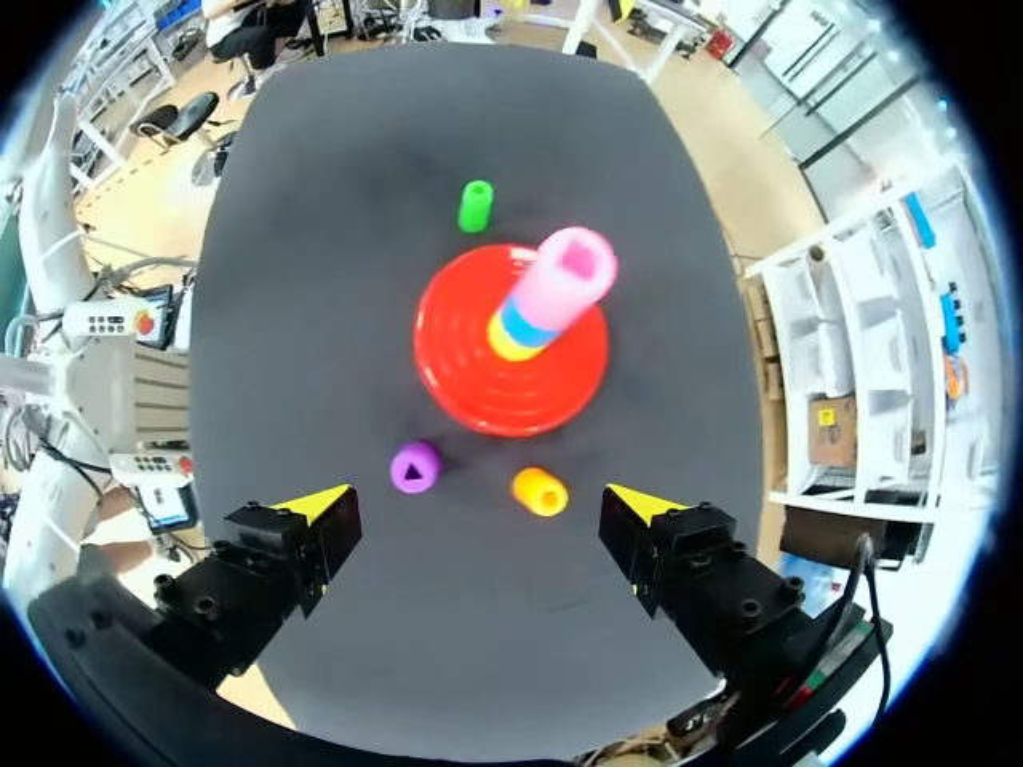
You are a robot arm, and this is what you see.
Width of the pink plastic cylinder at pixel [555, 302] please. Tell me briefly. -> The pink plastic cylinder at pixel [555, 302] measures 35 mm across.
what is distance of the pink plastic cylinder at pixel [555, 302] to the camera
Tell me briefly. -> The z-distance from the camera to the pink plastic cylinder at pixel [555, 302] is 156 mm.
